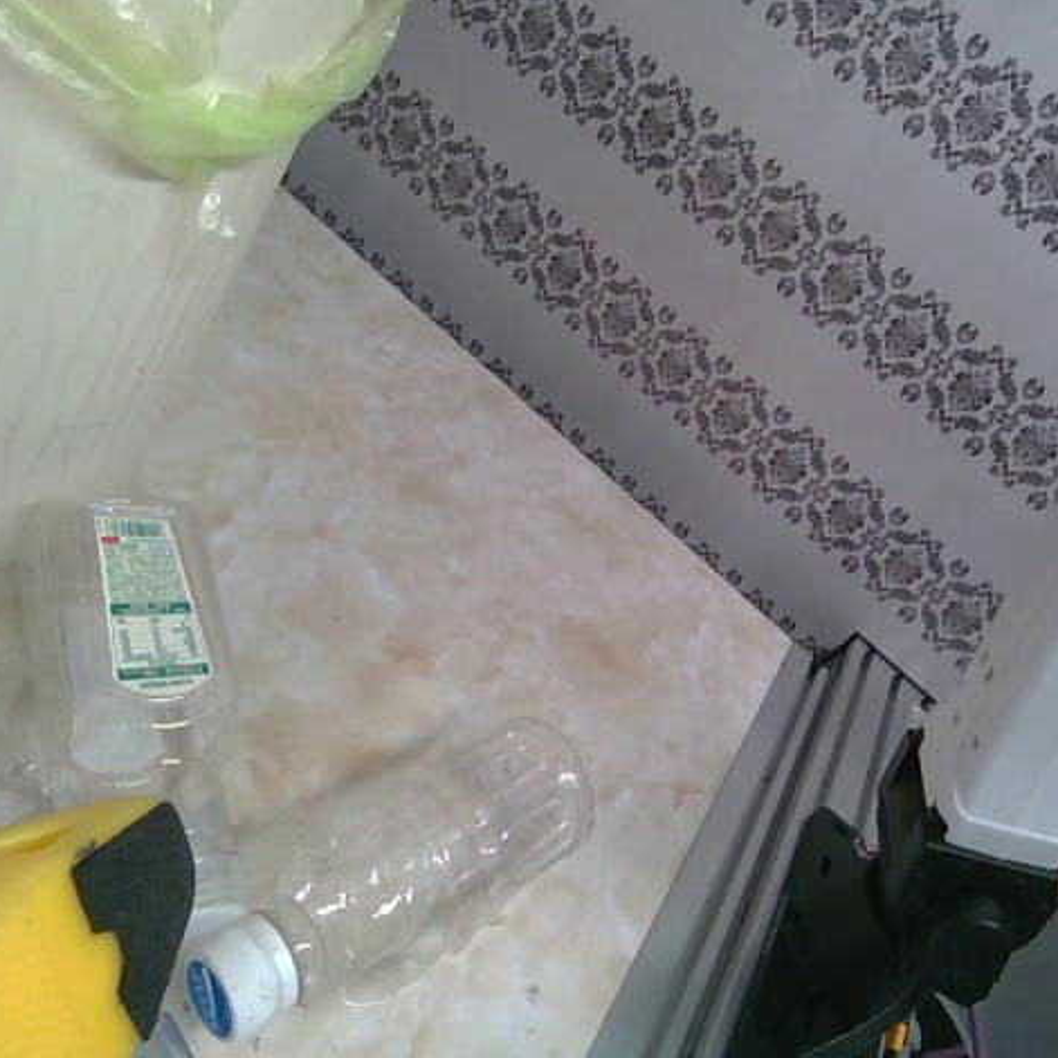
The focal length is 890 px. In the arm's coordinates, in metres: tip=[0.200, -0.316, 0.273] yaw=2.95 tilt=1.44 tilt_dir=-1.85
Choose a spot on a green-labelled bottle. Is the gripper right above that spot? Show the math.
Green-labelled bottle: at (142, 632)
Going straight down, the gripper lands: below the image
Gap right in the image ≈ -0.074 m
Gap up in the image ≈ 0.169 m
Image right, in the arm's axes = (cos(yaw), sin(yaw)) = (cos(2.95), sin(2.95)) = (-0.982, 0.190)
Image up, in the arm's axes = (-sin(yaw), cos(yaw)) = (-0.190, -0.982)
Move = gap right × image right + gap up × image up = -0.074 × (-0.982, 0.190) + 0.169 × (-0.190, -0.982) = (0.041, -0.180) m
Target = tip + move = (0.200, -0.316) + (0.041, -0.180) = (0.241, -0.496) m
Length of the move = √(0.041² + (-0.180)²) = 0.185 m
Lined up (within 0.02 m)? 0.185 ≥ 0.02, so no
